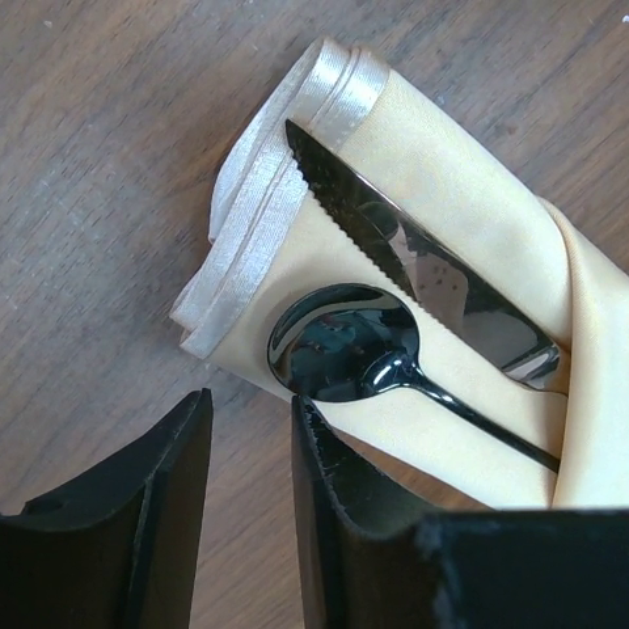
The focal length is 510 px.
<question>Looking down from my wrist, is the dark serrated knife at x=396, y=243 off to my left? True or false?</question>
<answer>False.</answer>
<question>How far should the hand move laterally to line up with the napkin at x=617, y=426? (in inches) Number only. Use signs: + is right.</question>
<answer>4.6</answer>
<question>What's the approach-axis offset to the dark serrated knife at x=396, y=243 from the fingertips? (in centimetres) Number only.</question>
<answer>3.0</answer>
